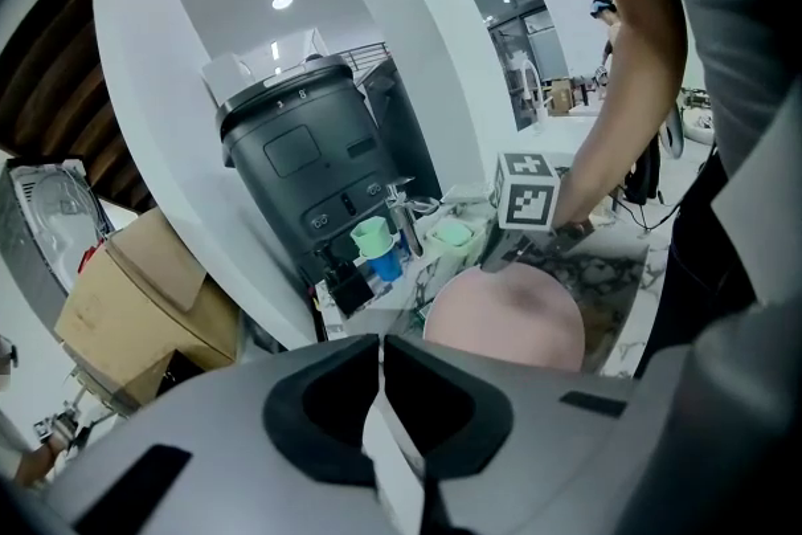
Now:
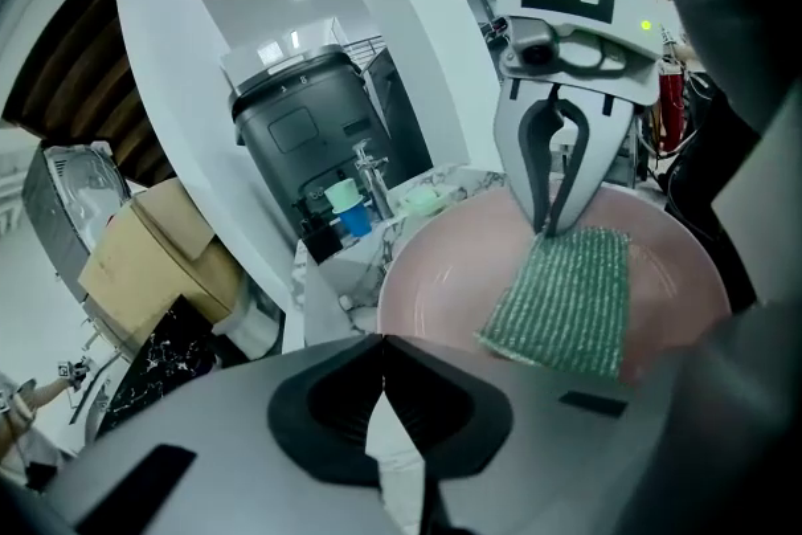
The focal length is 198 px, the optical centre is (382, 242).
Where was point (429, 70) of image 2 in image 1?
[446, 91]
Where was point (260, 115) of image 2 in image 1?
[253, 134]
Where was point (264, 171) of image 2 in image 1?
[257, 196]
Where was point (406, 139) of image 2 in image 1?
[408, 160]
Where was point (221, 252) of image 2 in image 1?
[215, 293]
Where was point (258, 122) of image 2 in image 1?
[251, 142]
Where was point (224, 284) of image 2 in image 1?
[222, 330]
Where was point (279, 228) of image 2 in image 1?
[277, 260]
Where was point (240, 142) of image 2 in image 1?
[228, 163]
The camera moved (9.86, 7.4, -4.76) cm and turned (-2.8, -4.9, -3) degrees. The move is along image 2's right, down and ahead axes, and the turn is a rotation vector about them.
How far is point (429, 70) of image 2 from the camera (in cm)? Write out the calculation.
In image 1: (446, 91)
Lens distortion: too large to triangulate
Estimated depth ≈ 46.1 cm
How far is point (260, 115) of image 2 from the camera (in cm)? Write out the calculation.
In image 1: (253, 134)
Lens distortion: too large to triangulate
Estimated depth ≈ 58.6 cm
